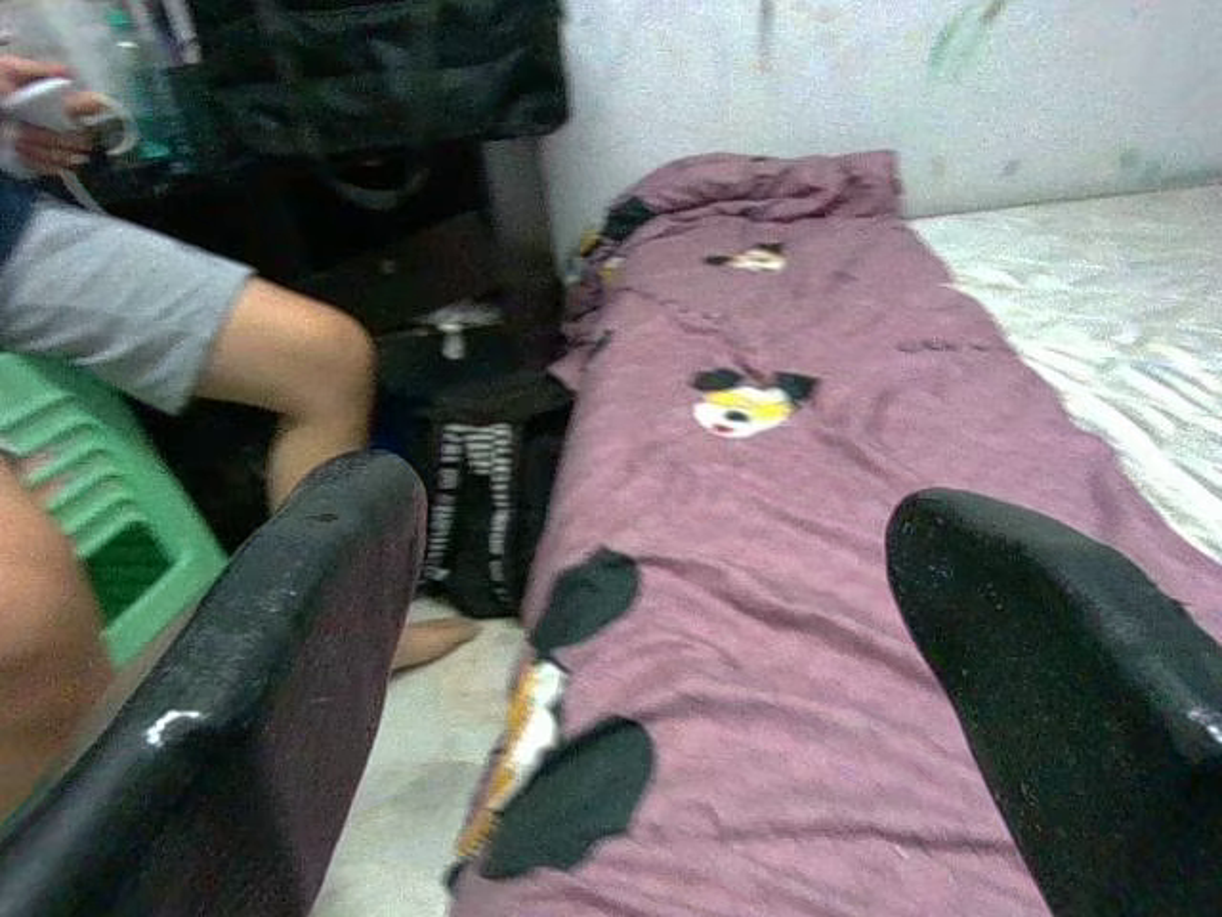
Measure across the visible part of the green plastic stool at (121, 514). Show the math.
True span ≈ 29.8 cm
Edges: (43, 360), (174, 617)
Apparent span = √((174 - 43)² + (617 - 360)²) = 288 px
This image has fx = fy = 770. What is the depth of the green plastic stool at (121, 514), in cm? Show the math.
Depth = focal length · true span / apparent span = 770 · 29.8 / 288 = 79.7 cm
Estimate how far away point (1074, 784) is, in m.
0.07
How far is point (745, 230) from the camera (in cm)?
121.5
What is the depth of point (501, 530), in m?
1.08
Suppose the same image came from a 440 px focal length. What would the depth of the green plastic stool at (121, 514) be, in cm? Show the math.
Depth = focal length · true span / apparent span = 440 · 29.8 / 288 = 45.5 cm
